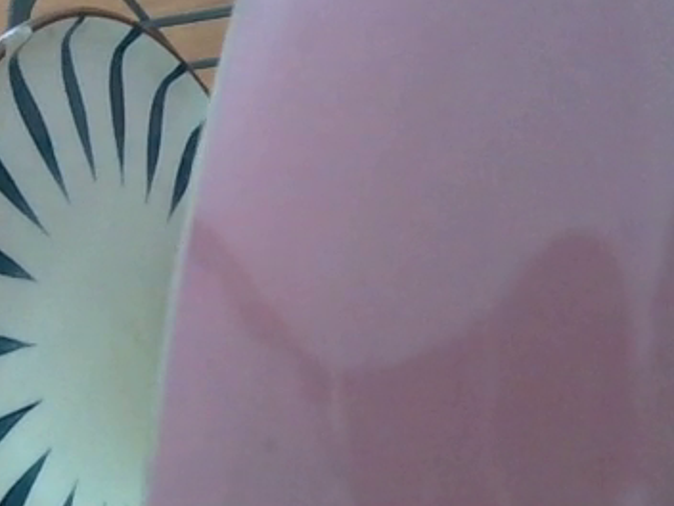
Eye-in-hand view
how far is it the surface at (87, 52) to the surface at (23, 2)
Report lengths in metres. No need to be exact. 0.05 m
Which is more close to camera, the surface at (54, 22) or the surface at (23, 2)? The surface at (54, 22)
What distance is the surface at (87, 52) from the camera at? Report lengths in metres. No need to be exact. 0.21 m
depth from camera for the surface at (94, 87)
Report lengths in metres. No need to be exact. 0.22 m
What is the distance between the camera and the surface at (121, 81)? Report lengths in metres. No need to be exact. 0.23 m
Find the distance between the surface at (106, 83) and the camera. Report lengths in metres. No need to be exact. 0.22 m
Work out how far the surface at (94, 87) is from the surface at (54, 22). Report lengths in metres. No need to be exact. 0.02 m
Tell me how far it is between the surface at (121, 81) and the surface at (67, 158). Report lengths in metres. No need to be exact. 0.03 m
